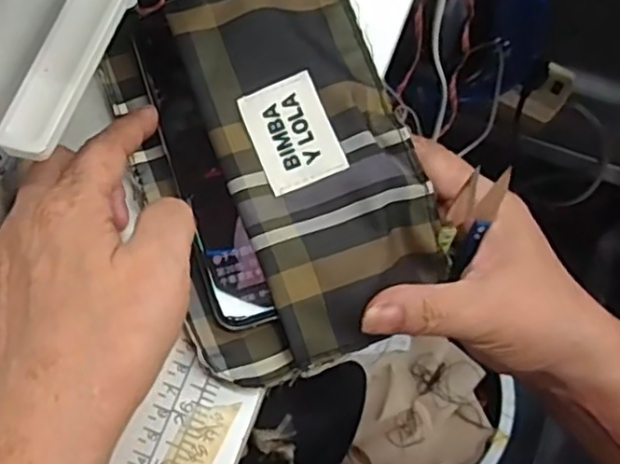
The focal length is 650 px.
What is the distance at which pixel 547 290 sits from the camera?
11.89 inches

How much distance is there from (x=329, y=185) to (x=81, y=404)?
0.464 feet

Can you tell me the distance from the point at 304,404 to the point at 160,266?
0.291 m

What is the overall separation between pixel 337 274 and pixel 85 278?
0.369 feet

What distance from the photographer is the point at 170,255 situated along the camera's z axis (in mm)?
218

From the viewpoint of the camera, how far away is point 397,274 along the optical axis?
301 millimetres

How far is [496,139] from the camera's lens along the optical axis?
871 millimetres

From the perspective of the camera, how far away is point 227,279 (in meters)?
0.276

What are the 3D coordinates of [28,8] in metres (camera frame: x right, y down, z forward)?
(-0.110, -0.086, 0.242)

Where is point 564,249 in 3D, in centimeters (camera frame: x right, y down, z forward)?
(35.8, 2.6, 99.4)

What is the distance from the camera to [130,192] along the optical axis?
288 millimetres

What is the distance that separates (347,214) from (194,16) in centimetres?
12.5

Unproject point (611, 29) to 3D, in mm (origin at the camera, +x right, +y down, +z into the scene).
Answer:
(425, -291, 1014)

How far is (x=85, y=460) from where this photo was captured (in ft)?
0.625

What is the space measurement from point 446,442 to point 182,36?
611mm

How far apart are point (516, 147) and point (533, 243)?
59.1 cm

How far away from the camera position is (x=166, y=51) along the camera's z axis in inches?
12.00

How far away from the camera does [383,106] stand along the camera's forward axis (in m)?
0.303
